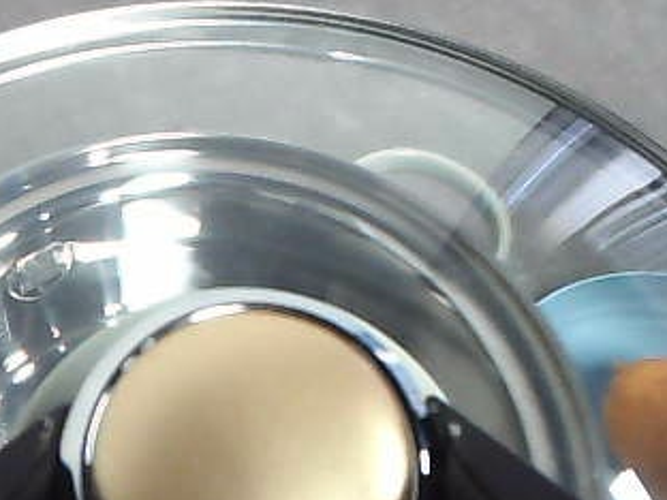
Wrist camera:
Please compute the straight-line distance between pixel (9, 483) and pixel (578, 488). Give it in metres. 0.116
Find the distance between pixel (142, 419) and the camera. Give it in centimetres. 11.0
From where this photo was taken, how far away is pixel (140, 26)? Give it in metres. 0.205
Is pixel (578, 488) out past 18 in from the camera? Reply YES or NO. NO
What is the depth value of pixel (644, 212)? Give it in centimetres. 21.1
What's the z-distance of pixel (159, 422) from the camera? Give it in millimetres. 110
